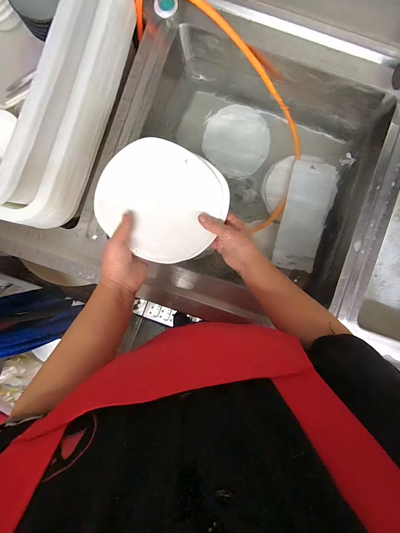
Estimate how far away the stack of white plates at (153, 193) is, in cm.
42.8
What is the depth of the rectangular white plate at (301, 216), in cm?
67.2
